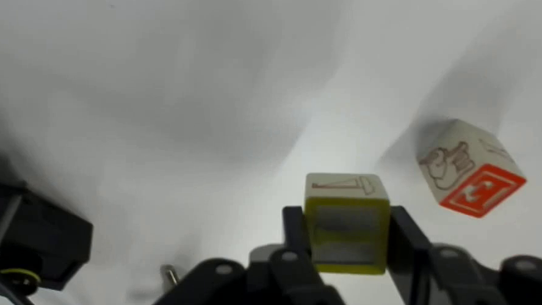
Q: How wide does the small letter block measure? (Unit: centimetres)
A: around 2.9 centimetres
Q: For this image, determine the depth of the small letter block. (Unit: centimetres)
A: around 16.0 centimetres
